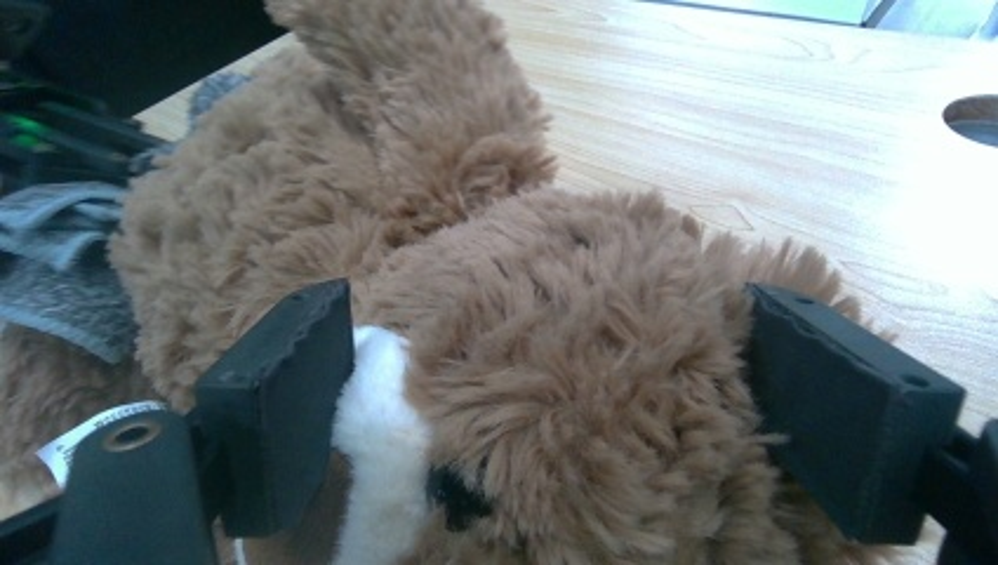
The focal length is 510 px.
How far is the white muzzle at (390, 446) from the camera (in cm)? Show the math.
Actual size ~ 1.6 cm
Edges: (335, 446), (427, 446)
Size in pixels = 427 - 335 = 92 px
Distance = focal length * actual size / size in pixels = 510 * 1.6 / 92 = 8.9 cm
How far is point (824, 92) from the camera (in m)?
0.298
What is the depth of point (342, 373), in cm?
8.9
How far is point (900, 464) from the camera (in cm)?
6.6
